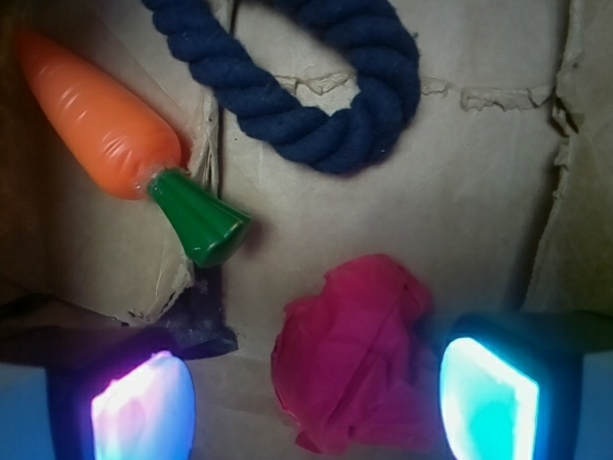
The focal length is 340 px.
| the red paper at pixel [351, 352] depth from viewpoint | 84 millimeters |
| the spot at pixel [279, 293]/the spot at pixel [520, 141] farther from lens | the spot at pixel [279, 293] |
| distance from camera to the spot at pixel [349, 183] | 111 millimeters |
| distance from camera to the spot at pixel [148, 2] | 95 millimeters |
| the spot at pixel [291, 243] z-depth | 118 millimeters |
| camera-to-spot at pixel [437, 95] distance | 101 millimeters |
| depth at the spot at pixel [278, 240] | 119 millimeters |
